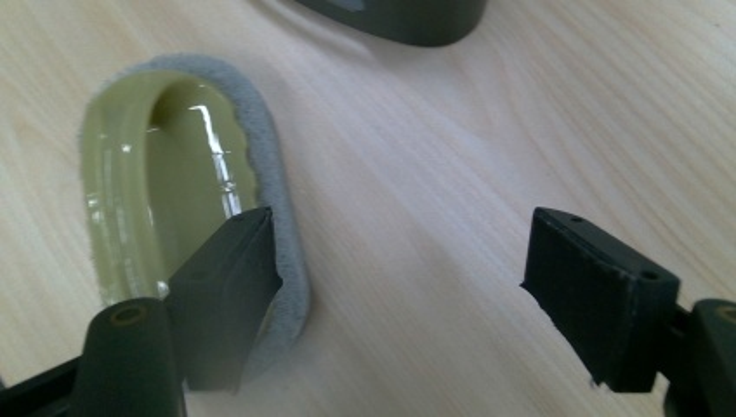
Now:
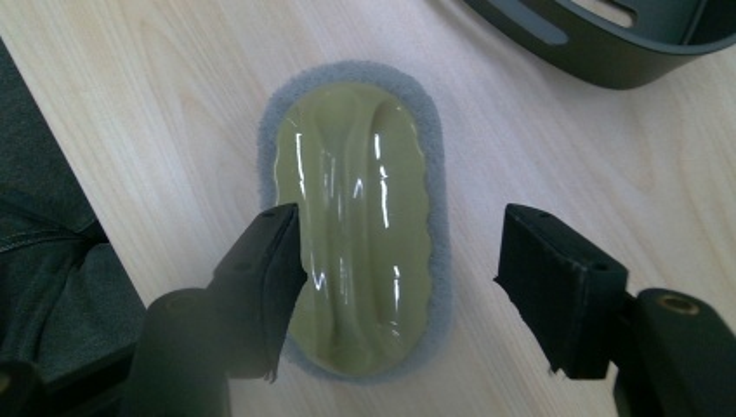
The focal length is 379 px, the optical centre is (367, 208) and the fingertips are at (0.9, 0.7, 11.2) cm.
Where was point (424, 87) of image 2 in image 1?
[239, 69]
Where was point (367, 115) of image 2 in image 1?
[149, 94]
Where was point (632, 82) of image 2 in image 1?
[450, 37]
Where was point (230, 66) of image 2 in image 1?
[63, 88]
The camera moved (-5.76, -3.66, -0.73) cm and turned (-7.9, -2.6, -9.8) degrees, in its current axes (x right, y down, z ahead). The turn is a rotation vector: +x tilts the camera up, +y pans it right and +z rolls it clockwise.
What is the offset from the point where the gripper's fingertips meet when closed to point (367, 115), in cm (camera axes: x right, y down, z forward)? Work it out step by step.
In image 1: (149, 94)
Lens distortion: small
With the camera's turn undone = (149, 94) rotated by (7.9, 2.6, 9.8) degrees = (187, 2)
Shift in x = 187 − 367 = -180 px
Pixels from centre = 187 − 367 = -180 px
Depth = (focal length × move right − pixels from centre × move ahead) / shift = (379 × (-5.76) − (-180) × (-0.73)) / (-180) = (-2183.04 − 131.4) / (-180) = -2314.44 / (-180) = 12.9 cm
Right of the camera = (x − centre x) × depth / focal length = (367 − 367) × 12.9 / 379 = 0.0 cm
Down from the camera = (y − centre y) × depth / focal length = (115 − 208) × 12.9 / 379 = -3.2 cm
From the fingertips = (right, down, depth) − fingertips = (0.0, -3.2, 12.9) − (0.9, 0.7, 11.2) = (-0.9, -3.9, 1.7) cm
Between the fingers? no
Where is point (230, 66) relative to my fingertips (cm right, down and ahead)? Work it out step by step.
In image 1: (63, 88)
Lens distortion: small
With the camera's turn undone = (63, 88) rotated by (7.9, 2.6, 9.8) degrees = (102, -18)
Shift in x = 102 − 230 = -128 px
Pixels from centre = 102 − 367 = -265 px
Depth = (focal length × move right − pixels from centre × move ahead) / shift = (379 × (-5.76) − (-265) × (-0.73)) / (-128) = (-2183.04 − 193.45) / (-128) = -2376.49 / (-128) = 18.6 cm
Right of the camera = (x − centre x) × depth / focal length = (230 − 367) × 18.6 / 379 = -6.7 cm
Down from the camera = (y − centre y) × depth / focal length = (66 − 208) × 18.6 / 379 = -7.0 cm
From the fingertips = (right, down, depth) − fingertips = (-6.7, -7.0, 18.6) − (0.9, 0.7, 11.2) = (-7.6, -7.7, 7.4) cm
Between the fingers? no
